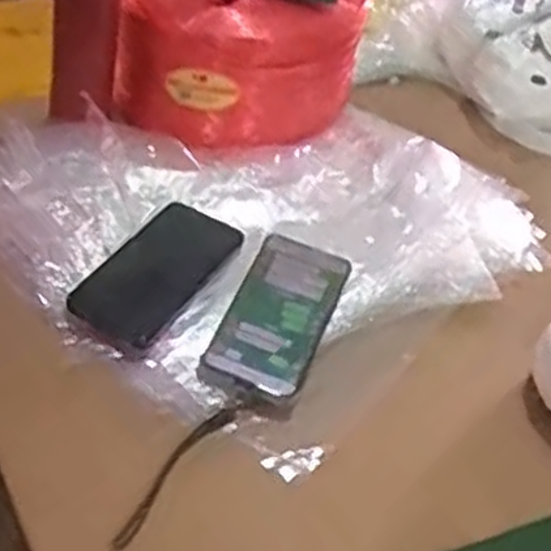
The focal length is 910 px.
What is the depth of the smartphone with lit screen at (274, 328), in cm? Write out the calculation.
Endpoints: (305, 244), (241, 391)
Real size ≈ 12.4 cm
Size in the image = √((305 − 241)² + (391 − 244)²) = 160 px
Distance from the camera = focal length × real size ÷ size in the image = 910 × 12.4 ÷ 160 = 70.5 cm
